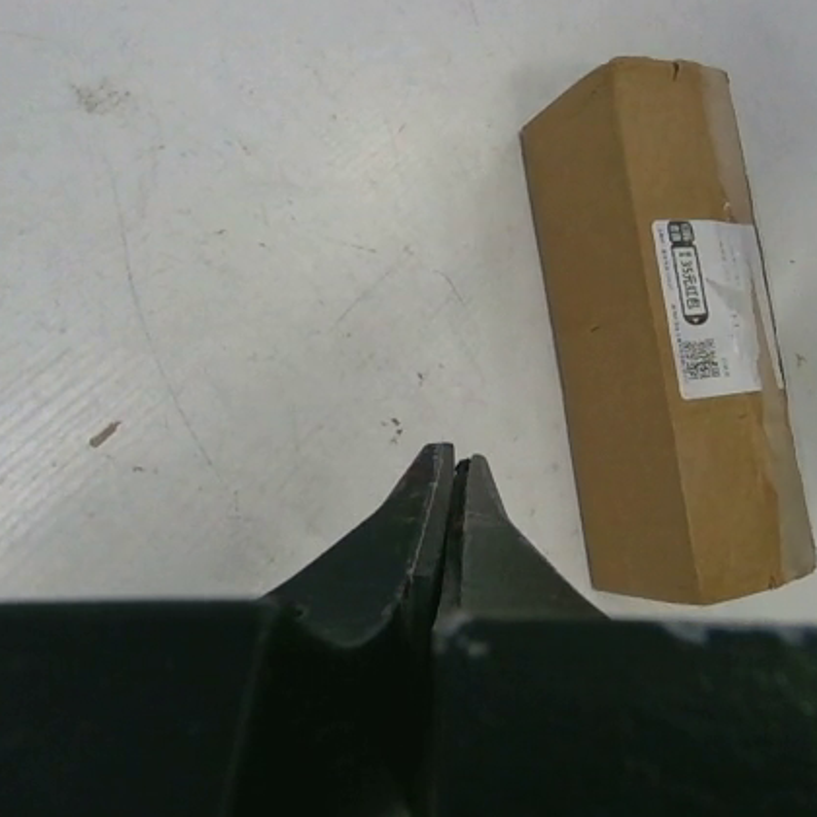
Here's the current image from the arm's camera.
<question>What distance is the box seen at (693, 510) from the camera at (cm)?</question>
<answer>30.3 cm.</answer>
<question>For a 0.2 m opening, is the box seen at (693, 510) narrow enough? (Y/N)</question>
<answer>Y.</answer>
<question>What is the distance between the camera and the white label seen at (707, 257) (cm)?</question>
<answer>32.6 cm.</answer>
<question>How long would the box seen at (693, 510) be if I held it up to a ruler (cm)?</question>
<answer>22.6 cm.</answer>
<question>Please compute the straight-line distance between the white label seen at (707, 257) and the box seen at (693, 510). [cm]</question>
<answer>10.7 cm.</answer>
